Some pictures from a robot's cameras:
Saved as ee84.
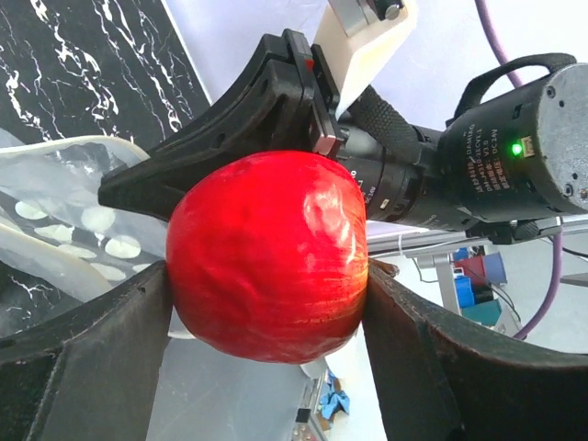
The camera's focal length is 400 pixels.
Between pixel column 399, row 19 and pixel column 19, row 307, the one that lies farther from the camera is pixel column 19, row 307.
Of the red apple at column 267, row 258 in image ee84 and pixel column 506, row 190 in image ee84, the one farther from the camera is pixel column 506, row 190 in image ee84.
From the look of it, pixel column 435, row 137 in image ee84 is 217 millimetres from the camera.
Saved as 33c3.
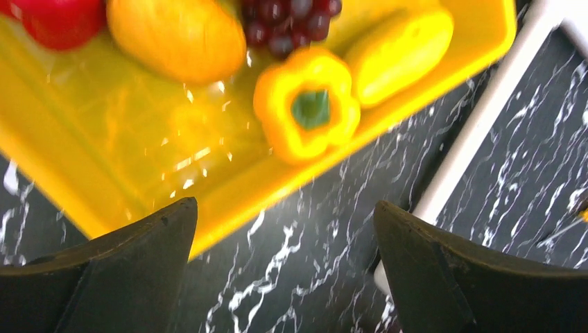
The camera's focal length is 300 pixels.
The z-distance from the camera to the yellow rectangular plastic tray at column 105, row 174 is 235 millimetres.
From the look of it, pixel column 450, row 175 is 339 millimetres from the camera.
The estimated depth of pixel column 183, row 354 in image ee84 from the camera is 539 millimetres.
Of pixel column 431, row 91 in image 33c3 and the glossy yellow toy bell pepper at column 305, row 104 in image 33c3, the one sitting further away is pixel column 431, row 91 in image 33c3.
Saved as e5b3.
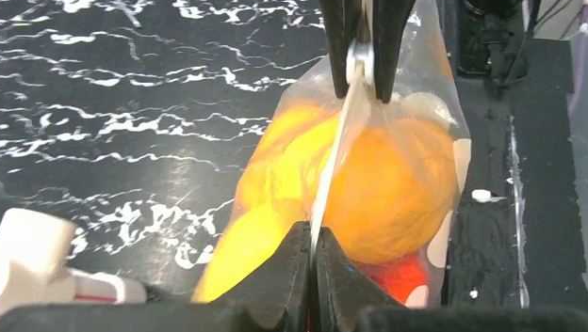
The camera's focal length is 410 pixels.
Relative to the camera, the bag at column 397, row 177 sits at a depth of 176 millimetres.
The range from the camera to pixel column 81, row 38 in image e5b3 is 501 millimetres.
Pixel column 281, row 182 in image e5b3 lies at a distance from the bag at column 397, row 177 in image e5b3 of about 52 millimetres.
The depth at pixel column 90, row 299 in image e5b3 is 288 millimetres.
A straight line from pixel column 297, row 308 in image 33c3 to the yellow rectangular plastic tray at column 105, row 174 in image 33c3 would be 254 millimetres long.
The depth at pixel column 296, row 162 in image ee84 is 124 millimetres.
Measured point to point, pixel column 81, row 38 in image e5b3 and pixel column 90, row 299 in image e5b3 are 341 millimetres apart.
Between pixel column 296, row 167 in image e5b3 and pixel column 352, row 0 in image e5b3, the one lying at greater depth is pixel column 296, row 167 in image e5b3.
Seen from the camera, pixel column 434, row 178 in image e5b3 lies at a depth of 184 millimetres.
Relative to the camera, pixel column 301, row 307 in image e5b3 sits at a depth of 80 millimetres.
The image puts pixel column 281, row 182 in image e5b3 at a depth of 187 millimetres.
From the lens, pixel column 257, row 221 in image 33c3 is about 301 millimetres away.
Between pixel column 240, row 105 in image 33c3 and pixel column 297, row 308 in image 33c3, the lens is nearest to pixel column 240, row 105 in image 33c3.
